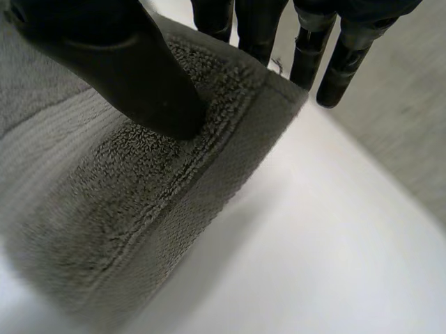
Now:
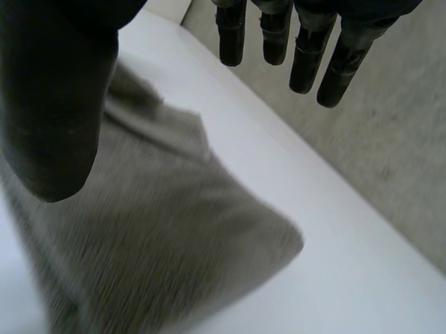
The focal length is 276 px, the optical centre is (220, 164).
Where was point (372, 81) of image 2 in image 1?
out of view
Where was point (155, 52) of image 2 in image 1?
out of view
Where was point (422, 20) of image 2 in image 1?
out of view
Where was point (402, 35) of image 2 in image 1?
out of view
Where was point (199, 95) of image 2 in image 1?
out of view
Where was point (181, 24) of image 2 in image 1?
out of view
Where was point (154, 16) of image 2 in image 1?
out of view
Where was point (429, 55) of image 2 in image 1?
out of view
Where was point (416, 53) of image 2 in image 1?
out of view
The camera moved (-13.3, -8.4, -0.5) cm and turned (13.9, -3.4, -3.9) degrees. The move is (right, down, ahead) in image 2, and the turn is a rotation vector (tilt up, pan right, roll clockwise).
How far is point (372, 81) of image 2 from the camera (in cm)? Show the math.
In image 1: out of view, so can't triangulate
Estimated depth ≈ 59.6 cm
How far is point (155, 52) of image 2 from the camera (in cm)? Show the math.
In image 1: out of view, so can't triangulate
Estimated depth ≈ 58.3 cm
